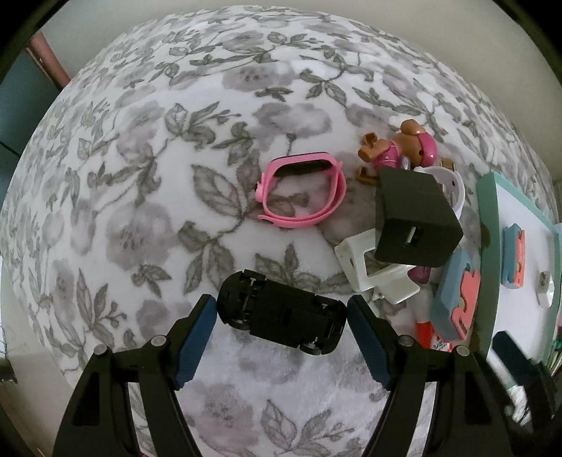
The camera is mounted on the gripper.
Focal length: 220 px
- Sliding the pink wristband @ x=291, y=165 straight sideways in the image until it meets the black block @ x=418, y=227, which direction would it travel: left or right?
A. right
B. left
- A
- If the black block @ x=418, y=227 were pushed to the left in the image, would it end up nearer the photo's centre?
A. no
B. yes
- B
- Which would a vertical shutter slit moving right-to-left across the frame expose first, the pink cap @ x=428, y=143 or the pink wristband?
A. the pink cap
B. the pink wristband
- A
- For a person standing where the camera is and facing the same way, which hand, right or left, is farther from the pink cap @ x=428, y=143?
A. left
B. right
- A
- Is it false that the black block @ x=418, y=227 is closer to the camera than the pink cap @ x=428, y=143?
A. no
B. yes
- A
